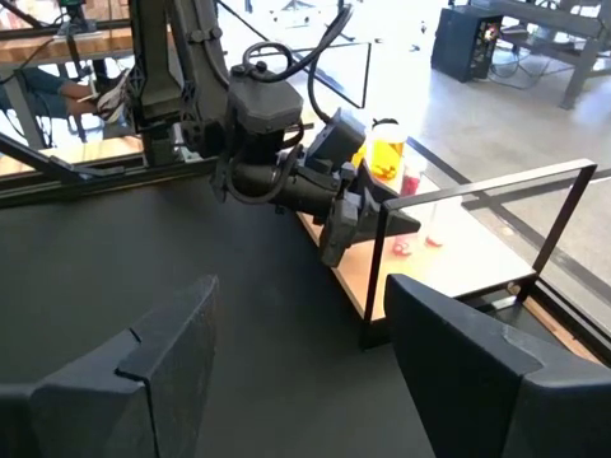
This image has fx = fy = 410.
1. From the camera's point of view, which is nearer: the spot at pixel <290, 257> or the spot at pixel <64, 107>?
The spot at pixel <290, 257>.
2. If I'm looking through this camera, how far away is the spot at pixel <479, 139>, in meters?
2.653 m.
3. ok so the spot at pixel <150, 185> and the spot at pixel <453, 263>, which one is further away from the camera in this shot
The spot at pixel <150, 185>.
4. Which of these two is further from the camera: the spot at pixel <139, 149>, the spot at pixel <24, 122>?
The spot at pixel <24, 122>.
5. Let me check the distance from the spot at pixel <150, 185> to the spot at pixel <453, 263>. Report lengths in meters.
0.466 m.
6. Estimate the distance that separates the spot at pixel <24, 122> and the spot at pixel <479, 139>. Report lengths in meters.
2.435 m.
